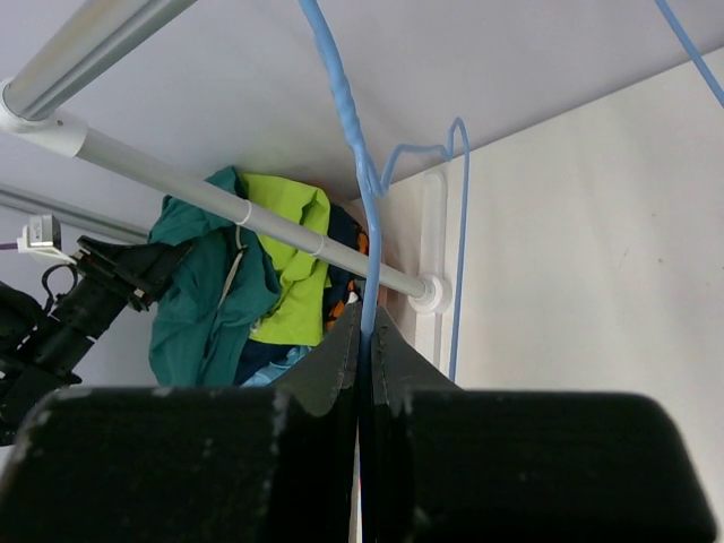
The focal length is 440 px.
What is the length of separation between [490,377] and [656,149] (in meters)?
0.232

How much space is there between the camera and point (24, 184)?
2.100 feet

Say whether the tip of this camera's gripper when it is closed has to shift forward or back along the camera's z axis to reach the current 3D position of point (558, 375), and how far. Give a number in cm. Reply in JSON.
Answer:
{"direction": "forward", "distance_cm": 22.9}

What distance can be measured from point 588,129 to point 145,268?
0.452m

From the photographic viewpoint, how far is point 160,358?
50.6 cm

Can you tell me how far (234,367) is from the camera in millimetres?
486

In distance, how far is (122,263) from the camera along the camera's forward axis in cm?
47.8

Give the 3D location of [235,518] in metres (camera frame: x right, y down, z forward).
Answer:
(-0.010, 0.018, 0.032)

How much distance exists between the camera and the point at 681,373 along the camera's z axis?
32.3 cm

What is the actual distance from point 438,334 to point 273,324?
169 mm

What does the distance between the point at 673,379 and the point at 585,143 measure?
208mm

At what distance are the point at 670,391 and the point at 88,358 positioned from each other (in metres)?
0.831

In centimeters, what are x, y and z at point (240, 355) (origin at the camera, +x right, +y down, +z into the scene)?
(-14.5, 9.2, 48.7)

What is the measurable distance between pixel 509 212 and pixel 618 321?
138 millimetres

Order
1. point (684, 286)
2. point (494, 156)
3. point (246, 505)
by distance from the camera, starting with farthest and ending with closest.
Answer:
point (494, 156)
point (684, 286)
point (246, 505)

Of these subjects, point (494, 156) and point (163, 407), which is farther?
point (494, 156)

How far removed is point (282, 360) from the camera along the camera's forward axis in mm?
485

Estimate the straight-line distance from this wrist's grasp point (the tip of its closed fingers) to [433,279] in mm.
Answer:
302

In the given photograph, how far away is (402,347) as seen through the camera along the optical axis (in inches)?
4.55

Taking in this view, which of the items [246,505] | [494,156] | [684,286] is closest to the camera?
[246,505]

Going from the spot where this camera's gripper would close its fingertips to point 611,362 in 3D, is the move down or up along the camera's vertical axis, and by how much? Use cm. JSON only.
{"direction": "down", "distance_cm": 5.5}

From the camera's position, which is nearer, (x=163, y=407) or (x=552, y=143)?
(x=163, y=407)

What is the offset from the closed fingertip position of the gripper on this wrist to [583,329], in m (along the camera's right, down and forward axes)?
(0.169, 0.032, 0.223)

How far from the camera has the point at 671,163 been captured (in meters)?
0.359

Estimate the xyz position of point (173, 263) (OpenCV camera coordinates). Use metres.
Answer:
(-0.210, -0.007, 0.472)

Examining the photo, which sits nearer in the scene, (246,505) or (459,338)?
(246,505)

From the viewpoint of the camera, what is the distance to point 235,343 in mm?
487
